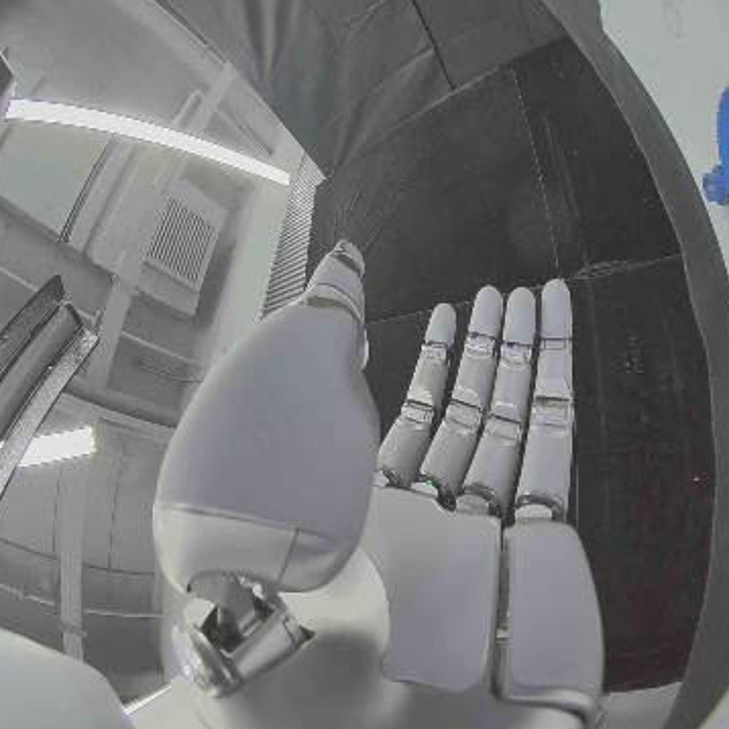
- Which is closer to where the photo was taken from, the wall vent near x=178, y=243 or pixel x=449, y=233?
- Pixel x=449, y=233
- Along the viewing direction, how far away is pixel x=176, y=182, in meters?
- 1.460 meters
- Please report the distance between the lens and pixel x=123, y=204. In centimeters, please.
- 129.4 centimeters
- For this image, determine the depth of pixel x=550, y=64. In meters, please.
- 0.539 meters
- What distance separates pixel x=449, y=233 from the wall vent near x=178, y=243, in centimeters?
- 184.1 centimeters
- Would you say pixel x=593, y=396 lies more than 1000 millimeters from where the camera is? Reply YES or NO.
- NO
